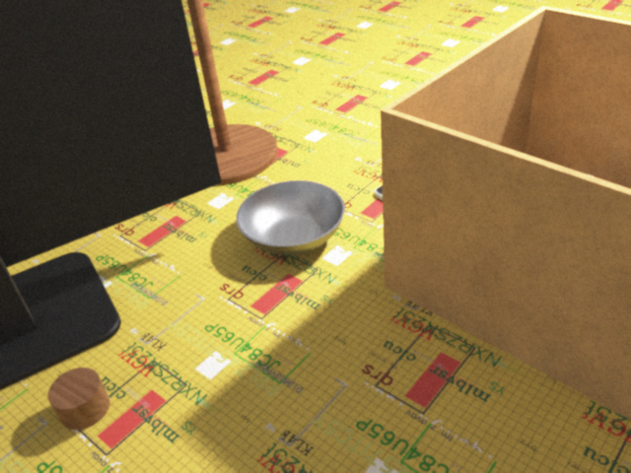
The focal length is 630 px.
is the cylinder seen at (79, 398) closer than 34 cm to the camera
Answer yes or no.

No.

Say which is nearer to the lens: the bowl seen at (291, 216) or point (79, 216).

Point (79, 216).

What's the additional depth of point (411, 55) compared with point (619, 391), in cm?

About 63.5 cm.

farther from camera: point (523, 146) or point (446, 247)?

Point (523, 146).

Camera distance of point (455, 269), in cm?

About 60.2 cm.

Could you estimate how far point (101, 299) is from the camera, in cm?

About 71.1 cm.

